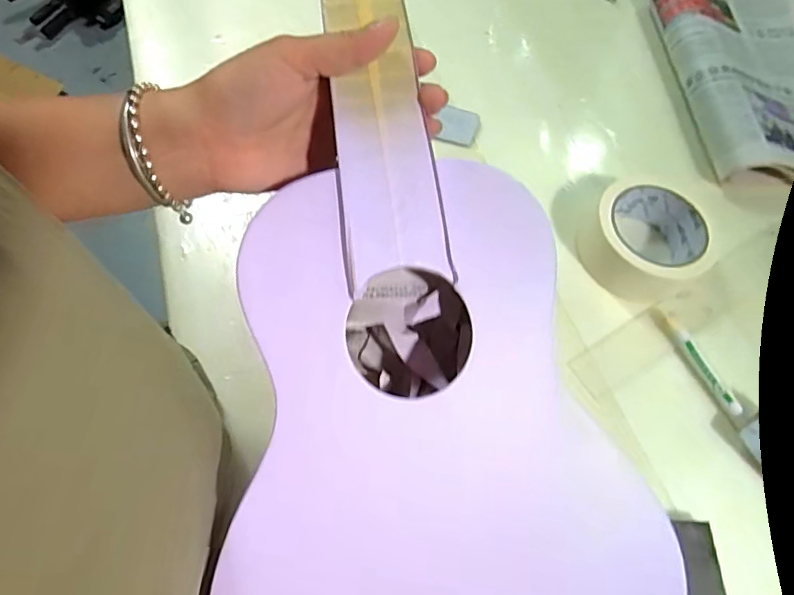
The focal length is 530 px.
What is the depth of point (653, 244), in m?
0.43
